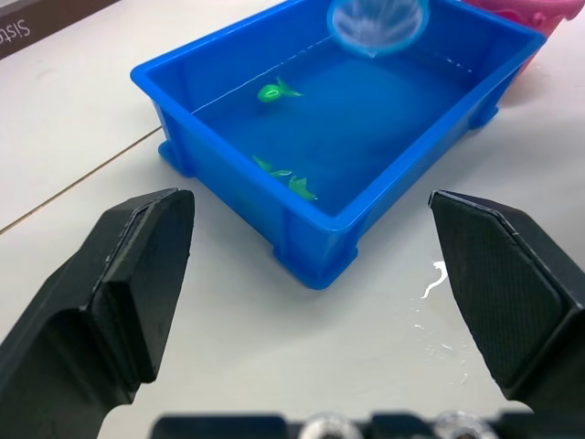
Work out whether the spot at pixel (287,341) or the spot at pixel (491,80) is the more distant one.
=> The spot at pixel (491,80)
Tell which is farther away: the spot at pixel (58,215) or the spot at pixel (354,215).
=> The spot at pixel (58,215)
I need to know which is nearer the camera, the spot at pixel (471,260) or the spot at pixel (152,182).
=> The spot at pixel (471,260)
From this vantage point, how far off is the spot at pixel (148,354)?
=> 6.5 centimetres
The spot at pixel (471,260) to the spot at pixel (152,182), how far?
=> 23.8 centimetres
What is the direct line distance between the spot at pixel (58,215) and the spot at pixel (287,341)?
=> 18.5 centimetres
Any idea how far the spot at pixel (354,215) is from the spot at pixel (491,80)?
=> 16.3 centimetres
